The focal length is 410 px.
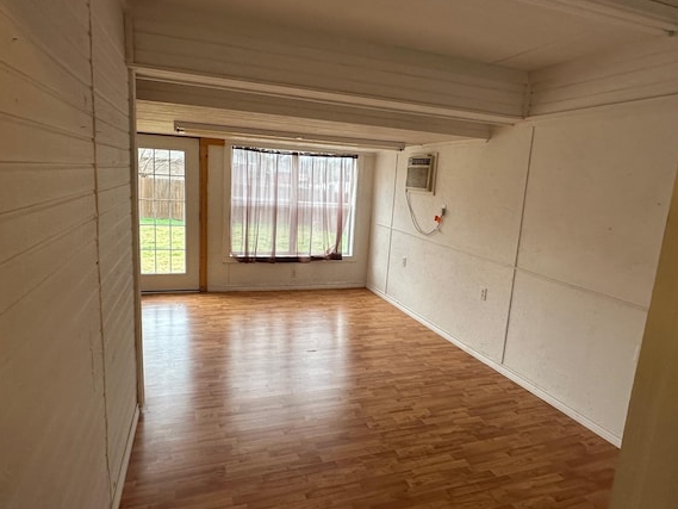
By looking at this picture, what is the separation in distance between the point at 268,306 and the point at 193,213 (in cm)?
167

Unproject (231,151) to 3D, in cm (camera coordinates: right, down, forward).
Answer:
(-145, -139, 554)

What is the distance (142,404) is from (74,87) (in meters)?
2.23

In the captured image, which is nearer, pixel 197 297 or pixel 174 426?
pixel 174 426

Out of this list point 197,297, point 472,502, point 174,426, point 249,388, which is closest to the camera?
point 472,502

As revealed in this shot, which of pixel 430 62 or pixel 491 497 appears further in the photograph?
pixel 430 62

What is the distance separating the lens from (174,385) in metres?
3.14

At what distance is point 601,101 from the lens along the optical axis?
8.76ft

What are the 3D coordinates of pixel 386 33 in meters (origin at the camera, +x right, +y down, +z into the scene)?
(0.29, -1.35, 2.49)

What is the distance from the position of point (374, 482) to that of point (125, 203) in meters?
2.08

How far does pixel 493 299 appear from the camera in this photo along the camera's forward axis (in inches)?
147

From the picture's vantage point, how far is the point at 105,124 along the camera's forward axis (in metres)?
1.76

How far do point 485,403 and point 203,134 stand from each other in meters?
4.15

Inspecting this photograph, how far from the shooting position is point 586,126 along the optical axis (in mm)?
2812

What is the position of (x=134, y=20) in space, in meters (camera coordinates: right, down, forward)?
(-1.12, -1.28, 2.25)

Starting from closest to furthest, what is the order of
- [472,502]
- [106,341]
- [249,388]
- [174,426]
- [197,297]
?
[106,341] < [472,502] < [174,426] < [249,388] < [197,297]

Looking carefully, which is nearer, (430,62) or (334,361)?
(430,62)

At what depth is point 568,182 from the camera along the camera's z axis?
2947 millimetres

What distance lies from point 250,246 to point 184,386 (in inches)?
116

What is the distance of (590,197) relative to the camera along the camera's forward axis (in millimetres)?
2786

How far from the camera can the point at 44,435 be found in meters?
1.00

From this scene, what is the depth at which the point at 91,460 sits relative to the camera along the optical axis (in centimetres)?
146

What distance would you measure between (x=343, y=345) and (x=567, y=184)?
2.45 meters
